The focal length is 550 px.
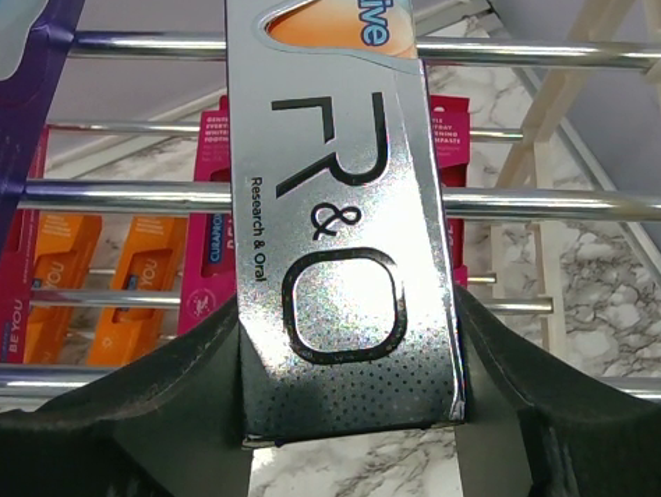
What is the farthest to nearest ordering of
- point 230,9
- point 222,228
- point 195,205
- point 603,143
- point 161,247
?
point 603,143, point 161,247, point 222,228, point 195,205, point 230,9

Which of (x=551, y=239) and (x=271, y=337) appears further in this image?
(x=551, y=239)

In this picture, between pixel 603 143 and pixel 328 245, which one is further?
pixel 603 143

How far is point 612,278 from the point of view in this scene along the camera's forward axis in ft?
1.665

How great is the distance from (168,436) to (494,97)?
0.569 metres

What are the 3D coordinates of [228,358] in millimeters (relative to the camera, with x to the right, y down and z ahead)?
(-19, 20, 104)

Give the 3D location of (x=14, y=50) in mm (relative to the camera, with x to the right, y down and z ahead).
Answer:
(-91, -57, 163)

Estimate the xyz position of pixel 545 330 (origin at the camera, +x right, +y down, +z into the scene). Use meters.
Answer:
(0.126, 0.048, 0.313)

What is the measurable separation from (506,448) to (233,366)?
0.190 ft

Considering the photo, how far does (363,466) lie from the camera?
47.6 centimetres

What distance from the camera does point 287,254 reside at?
12.0 centimetres

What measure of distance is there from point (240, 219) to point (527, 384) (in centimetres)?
7.2

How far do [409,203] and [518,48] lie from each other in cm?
9.8

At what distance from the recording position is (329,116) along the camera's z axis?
12.8cm

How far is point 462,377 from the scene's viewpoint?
0.103 m

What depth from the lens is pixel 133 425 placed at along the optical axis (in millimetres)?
67

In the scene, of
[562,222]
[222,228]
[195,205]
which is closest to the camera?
[195,205]

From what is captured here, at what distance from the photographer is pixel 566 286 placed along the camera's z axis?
1.668 feet

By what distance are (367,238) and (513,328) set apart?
16.57 inches

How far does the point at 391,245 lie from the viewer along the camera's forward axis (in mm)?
119

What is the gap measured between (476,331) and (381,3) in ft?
0.280

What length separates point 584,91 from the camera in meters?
0.569

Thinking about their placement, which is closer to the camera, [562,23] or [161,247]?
[161,247]
